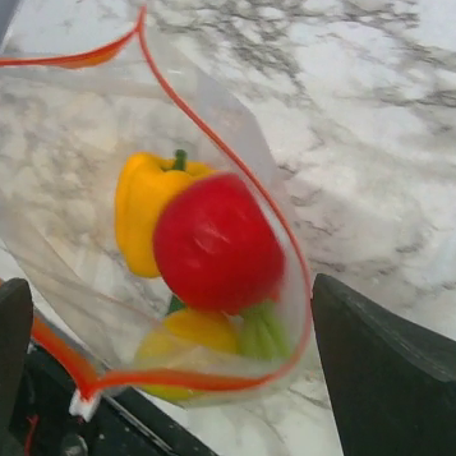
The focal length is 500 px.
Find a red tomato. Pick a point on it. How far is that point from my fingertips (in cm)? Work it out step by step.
Where the fingertips would meet: pixel (170, 290), depth ≈ 14.9 cm
Red tomato: pixel (217, 249), depth ≈ 24.5 cm
Forward = object depth − fingertip depth = 24.5 − 14.9 = 9.6 cm
Right of the fingertips ≈ 1.9 cm
Down from the fingertips ≈ -0.7 cm
Distance = √(forward² + right² + down²) = √(9.6² + 1.9² + (-0.7)²) = 9.8 cm
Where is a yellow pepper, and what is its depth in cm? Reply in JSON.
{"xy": [152, 179], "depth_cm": 32.5}
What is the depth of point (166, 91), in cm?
44.2
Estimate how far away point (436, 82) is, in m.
0.341
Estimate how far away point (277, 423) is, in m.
0.364
